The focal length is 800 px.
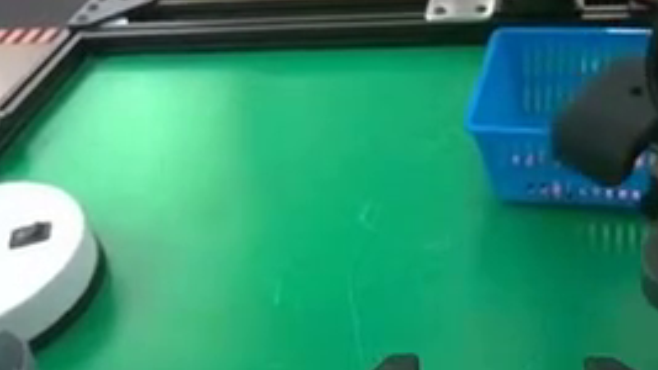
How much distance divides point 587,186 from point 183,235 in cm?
22.9

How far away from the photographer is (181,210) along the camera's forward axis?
0.491 meters

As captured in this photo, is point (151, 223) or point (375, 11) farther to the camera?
point (375, 11)

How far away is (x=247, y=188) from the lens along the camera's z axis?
0.496 m

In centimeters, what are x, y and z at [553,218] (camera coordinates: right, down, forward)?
(12.3, 1.8, 42.5)

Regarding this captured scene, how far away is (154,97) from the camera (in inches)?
23.83

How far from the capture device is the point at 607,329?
356 mm

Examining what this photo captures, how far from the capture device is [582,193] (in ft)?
1.370

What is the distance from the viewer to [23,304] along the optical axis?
405 millimetres

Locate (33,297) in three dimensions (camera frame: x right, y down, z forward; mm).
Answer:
(-143, 56, 407)

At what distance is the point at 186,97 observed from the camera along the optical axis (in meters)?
0.598

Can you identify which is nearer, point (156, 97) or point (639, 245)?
point (639, 245)

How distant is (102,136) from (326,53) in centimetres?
17.3

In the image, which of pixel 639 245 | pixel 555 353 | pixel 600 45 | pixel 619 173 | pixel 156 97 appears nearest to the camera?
pixel 619 173

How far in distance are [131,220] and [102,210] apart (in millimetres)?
26

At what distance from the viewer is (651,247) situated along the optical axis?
0.237 metres

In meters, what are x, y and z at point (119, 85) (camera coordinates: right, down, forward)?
(-0.154, -0.073, 0.631)

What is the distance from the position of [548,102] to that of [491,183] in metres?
0.095

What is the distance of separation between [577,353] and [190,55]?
16.21 inches

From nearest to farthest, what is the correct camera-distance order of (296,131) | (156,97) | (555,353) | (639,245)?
(555,353) → (639,245) → (296,131) → (156,97)

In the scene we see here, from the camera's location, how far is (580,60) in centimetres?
47.9

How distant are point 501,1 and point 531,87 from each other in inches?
5.16
